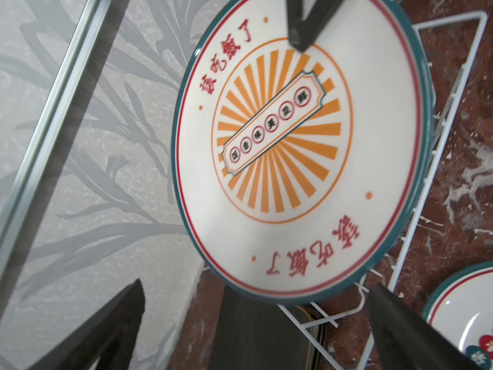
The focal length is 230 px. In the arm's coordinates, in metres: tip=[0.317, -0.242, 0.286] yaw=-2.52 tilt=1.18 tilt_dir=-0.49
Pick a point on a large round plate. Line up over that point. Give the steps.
Large round plate: pixel (300, 139)
Going straight down, the gripper lands at: (318, 299)
Gap right in the image ≈ 0.008 m (as if seen from straight overhead; perspective puts the point's pixel left of the landing spot)
Gap up in the image ≈ 0.088 m
Image right, in the arm's axes = (cos(yaw), sin(yaw)) = (cos(-2.52), sin(-2.52)) = (-0.813, -0.582)
Image up, in the arm's axes = (-sin(yaw), cos(yaw)) = (0.582, -0.813)
Move = gap right * image right + gap up * image up = 0.008 * (-0.813, -0.582) + 0.088 * (0.582, -0.813) = (0.045, -0.076) m
New position = tip + move = (0.317, -0.242) + (0.045, -0.076) = (0.362, -0.318) m
Distance to move = sqrt(0.045^2 + (-0.076)^2) = 0.088 m
Lined up to begin with (within 0.02 m)? 0.088 >= 0.02, so no
